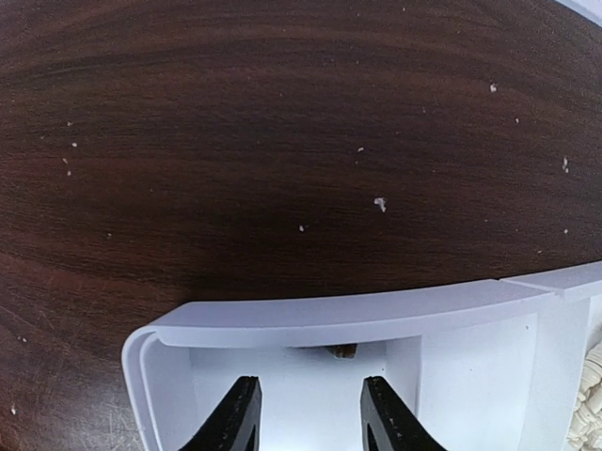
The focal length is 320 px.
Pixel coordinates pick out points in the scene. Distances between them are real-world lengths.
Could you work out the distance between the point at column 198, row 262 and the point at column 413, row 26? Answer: 14.6 centimeters
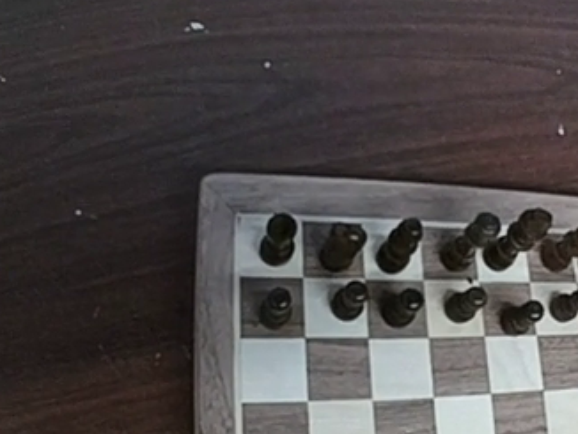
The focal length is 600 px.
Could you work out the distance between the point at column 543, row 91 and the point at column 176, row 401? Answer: 31.3 centimeters
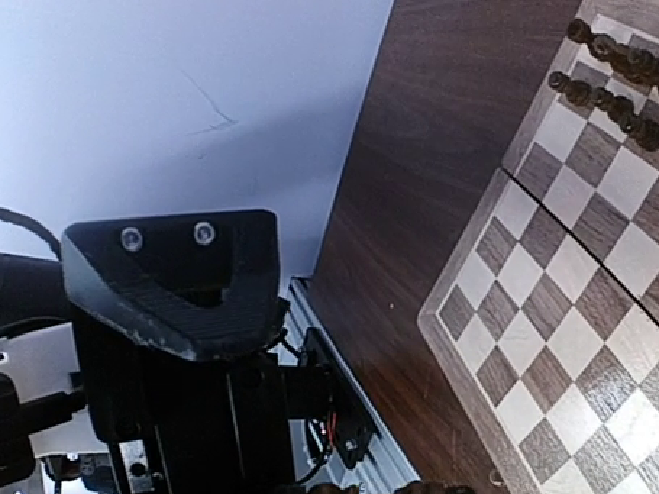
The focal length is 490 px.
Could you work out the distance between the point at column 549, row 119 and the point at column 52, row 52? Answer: 55.3 centimeters
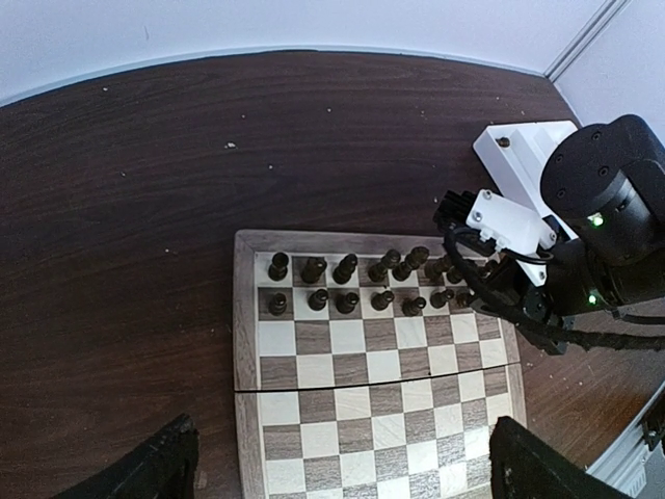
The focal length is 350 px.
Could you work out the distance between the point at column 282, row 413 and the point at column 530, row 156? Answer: 49.1 centimeters
